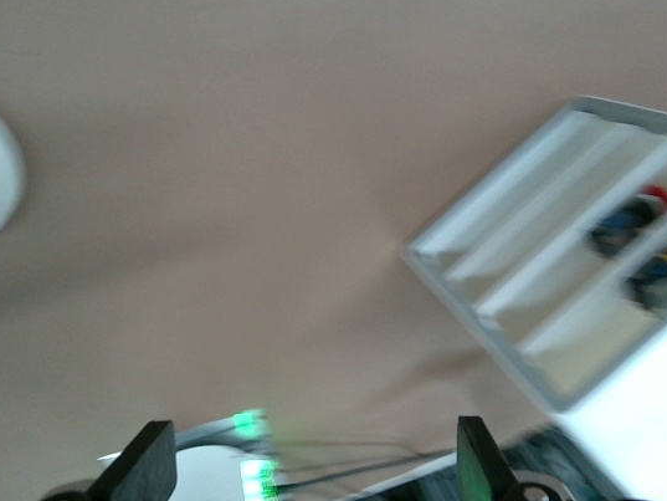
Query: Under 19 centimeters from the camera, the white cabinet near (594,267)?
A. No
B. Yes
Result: A
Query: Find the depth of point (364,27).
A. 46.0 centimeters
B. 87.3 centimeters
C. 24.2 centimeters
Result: A
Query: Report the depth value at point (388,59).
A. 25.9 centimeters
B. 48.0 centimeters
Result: B
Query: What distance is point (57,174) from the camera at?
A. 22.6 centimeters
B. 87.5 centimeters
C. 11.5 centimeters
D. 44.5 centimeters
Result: D
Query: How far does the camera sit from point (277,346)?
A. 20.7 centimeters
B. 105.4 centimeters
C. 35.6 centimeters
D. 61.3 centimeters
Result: D
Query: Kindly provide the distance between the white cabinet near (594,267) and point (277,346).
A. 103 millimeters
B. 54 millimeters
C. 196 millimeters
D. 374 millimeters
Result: D
